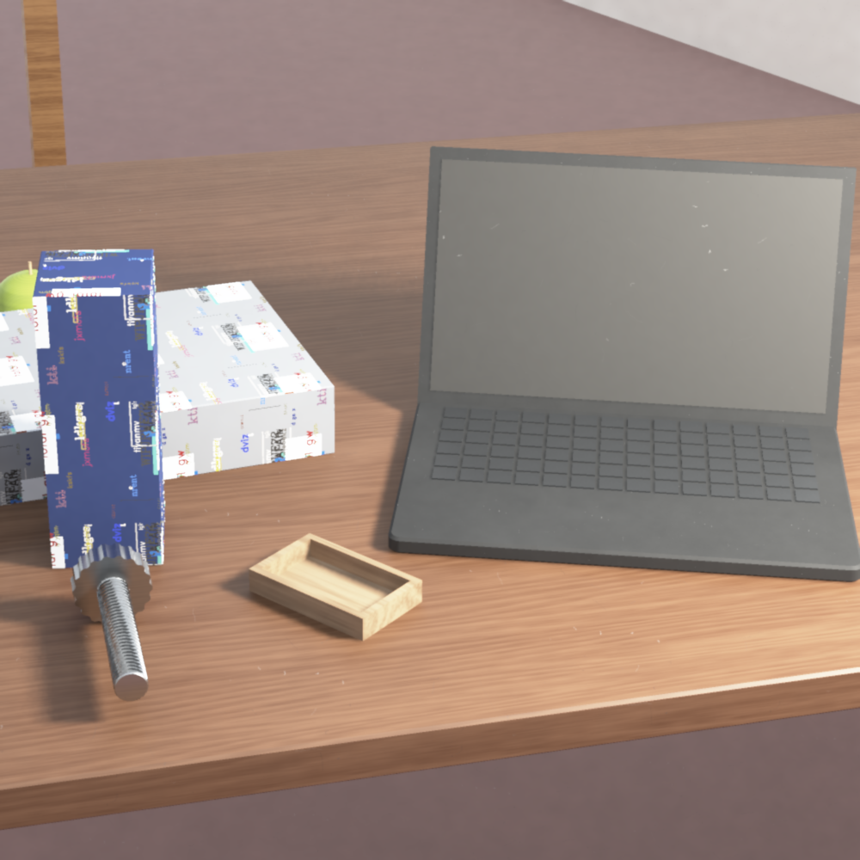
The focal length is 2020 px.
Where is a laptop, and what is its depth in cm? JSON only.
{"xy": [632, 365], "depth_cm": 147.0}
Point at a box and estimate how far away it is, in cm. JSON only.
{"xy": [100, 402], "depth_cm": 123.6}
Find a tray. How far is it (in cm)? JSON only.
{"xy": [335, 586], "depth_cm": 126.8}
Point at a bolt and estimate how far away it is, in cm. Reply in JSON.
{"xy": [116, 604], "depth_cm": 118.7}
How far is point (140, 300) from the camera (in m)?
1.208
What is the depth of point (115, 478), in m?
1.260
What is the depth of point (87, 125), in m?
4.205
